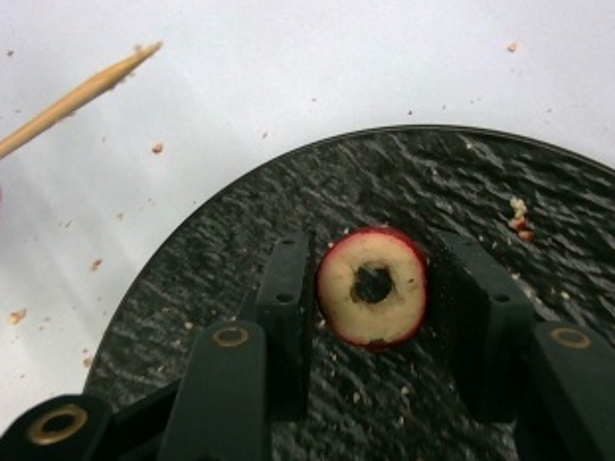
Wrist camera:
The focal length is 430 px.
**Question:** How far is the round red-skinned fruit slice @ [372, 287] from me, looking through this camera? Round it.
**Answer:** Approx. 10 cm

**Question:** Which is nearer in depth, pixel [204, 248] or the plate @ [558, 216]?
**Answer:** The plate @ [558, 216]

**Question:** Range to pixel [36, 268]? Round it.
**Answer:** Approx. 19 cm

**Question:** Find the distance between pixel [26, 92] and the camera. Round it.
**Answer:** Approx. 21 cm

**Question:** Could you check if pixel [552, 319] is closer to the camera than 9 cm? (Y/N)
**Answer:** N

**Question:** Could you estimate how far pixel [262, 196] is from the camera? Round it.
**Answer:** Approx. 14 cm

